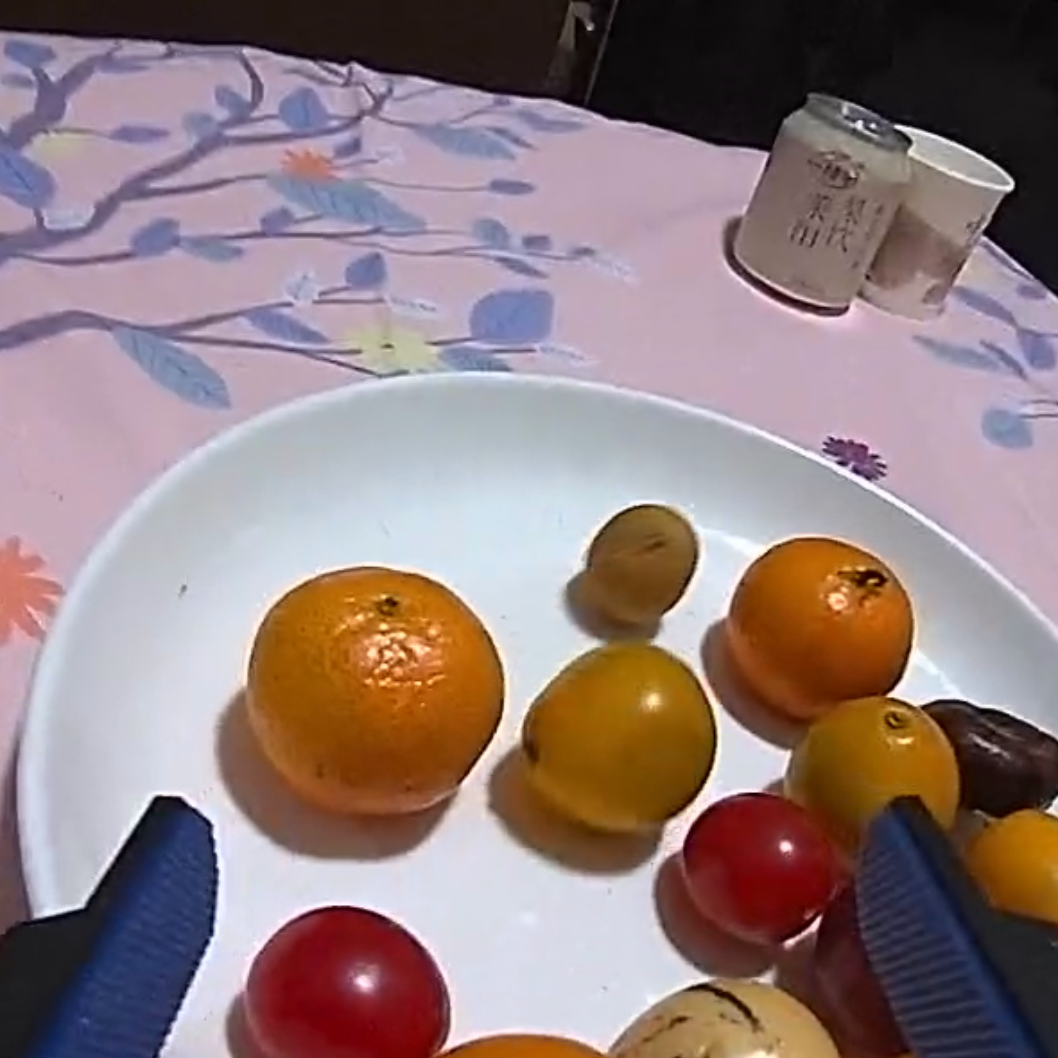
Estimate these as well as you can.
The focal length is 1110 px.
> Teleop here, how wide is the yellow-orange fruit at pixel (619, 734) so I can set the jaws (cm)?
3.9 centimeters.
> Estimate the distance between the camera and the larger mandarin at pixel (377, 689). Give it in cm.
18.6 centimeters.
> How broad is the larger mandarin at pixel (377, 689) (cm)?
4.7 centimeters.
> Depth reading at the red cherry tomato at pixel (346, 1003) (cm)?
14.9 centimeters.
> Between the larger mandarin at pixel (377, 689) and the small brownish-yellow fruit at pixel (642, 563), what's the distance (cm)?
9.4 centimeters.
